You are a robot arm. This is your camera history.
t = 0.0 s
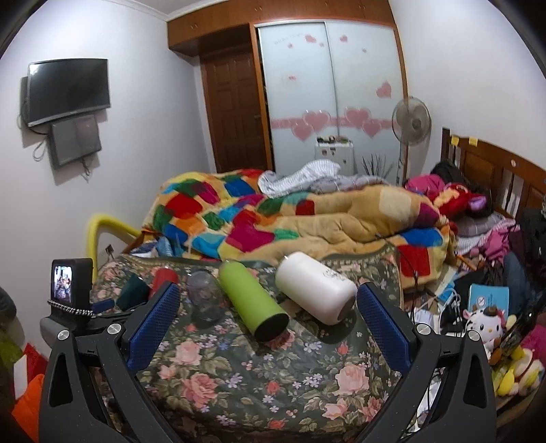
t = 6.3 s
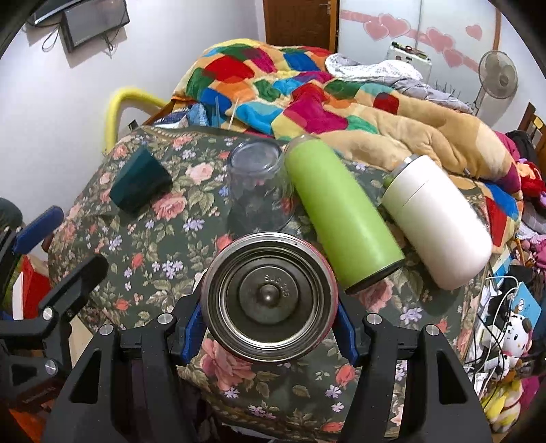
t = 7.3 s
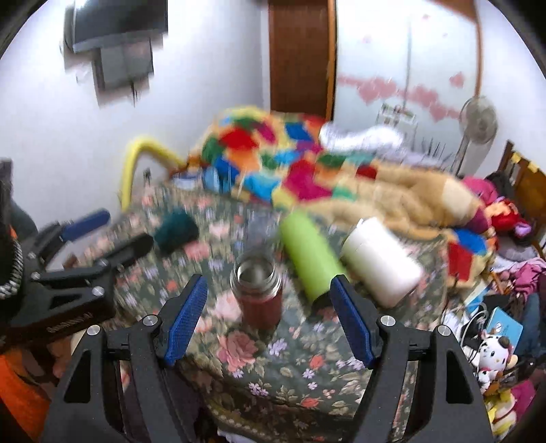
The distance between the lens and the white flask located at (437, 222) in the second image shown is 15 cm.
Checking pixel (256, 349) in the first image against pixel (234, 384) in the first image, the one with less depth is pixel (234, 384) in the first image.
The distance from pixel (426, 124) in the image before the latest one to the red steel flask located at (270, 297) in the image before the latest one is 66 cm.
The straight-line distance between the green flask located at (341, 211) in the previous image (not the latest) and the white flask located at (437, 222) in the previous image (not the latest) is 10 cm.
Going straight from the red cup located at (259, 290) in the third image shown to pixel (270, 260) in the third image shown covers 3 cm.
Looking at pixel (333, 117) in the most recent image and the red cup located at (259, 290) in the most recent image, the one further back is pixel (333, 117) in the most recent image.
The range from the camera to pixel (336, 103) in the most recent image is 182 cm.
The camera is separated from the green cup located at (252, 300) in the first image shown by 33 cm.
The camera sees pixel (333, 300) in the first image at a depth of 29 cm.
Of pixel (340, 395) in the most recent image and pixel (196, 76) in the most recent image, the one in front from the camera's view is pixel (340, 395) in the most recent image.
